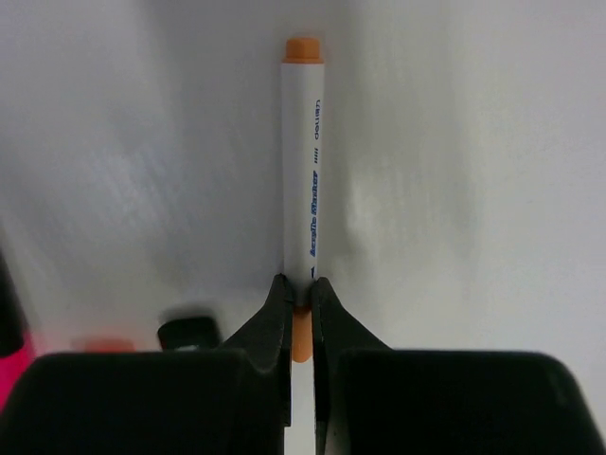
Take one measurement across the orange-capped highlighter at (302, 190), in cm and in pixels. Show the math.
Actual size ≈ 11.8 cm
Opposite edges: (302, 37), (302, 361)
Size in the image = 361 - 37 = 324 px
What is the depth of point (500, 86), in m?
0.12
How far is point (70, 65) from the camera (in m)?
0.11
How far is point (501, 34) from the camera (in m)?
0.12
